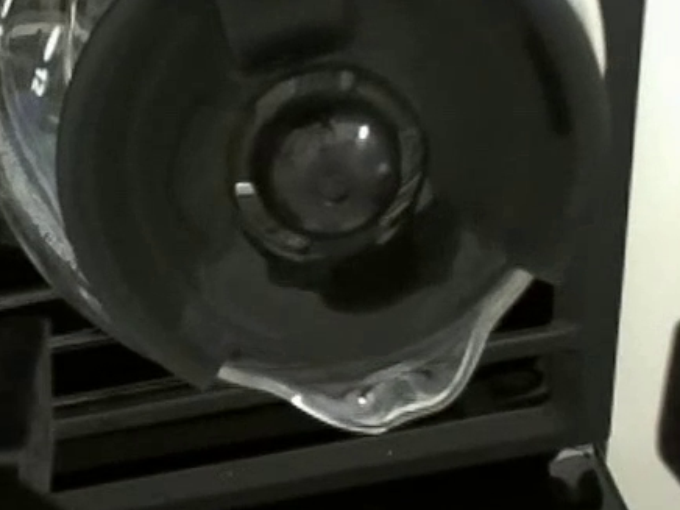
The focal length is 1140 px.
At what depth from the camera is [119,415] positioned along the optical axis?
44.3 centimetres

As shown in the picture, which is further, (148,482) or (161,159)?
(148,482)

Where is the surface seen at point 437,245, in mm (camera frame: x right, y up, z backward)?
(19, 2, -239)

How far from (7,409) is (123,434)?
0.35 m

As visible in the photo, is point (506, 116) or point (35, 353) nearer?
point (35, 353)

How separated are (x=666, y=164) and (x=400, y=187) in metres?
0.27

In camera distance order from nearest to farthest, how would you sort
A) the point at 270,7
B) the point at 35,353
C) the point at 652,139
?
the point at 35,353, the point at 270,7, the point at 652,139

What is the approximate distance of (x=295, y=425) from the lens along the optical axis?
47.6 cm

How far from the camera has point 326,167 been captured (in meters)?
0.23

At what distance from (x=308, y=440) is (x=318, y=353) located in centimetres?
24.6

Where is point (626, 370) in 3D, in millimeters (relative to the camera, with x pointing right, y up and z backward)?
(122, -50, -531)

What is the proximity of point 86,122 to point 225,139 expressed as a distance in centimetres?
2.7

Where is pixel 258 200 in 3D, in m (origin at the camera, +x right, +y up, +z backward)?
(-0.016, 0.011, -0.227)

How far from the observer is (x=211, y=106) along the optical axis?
0.22m

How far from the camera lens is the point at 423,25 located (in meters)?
0.22

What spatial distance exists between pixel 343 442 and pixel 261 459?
0.04 meters

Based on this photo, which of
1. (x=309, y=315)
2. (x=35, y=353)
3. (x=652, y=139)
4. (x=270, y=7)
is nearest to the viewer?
(x=35, y=353)

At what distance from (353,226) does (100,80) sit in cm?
5.8

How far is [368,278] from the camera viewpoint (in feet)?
0.79

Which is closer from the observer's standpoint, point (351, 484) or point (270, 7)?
point (270, 7)

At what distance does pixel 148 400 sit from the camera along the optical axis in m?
0.45

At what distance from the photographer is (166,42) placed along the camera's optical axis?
209 millimetres

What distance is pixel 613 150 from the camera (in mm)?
432
